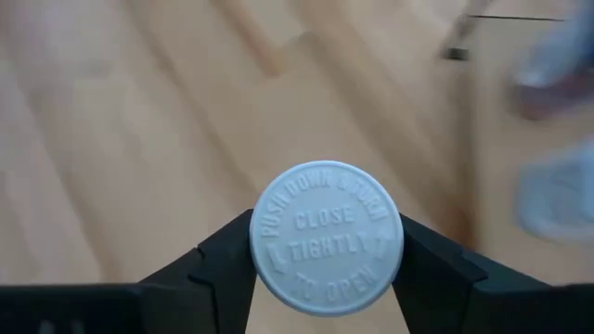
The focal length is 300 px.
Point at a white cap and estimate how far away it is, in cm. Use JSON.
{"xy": [326, 235], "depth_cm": 8.7}
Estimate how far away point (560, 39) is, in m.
0.197
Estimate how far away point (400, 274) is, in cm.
8.8
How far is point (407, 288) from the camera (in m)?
0.085
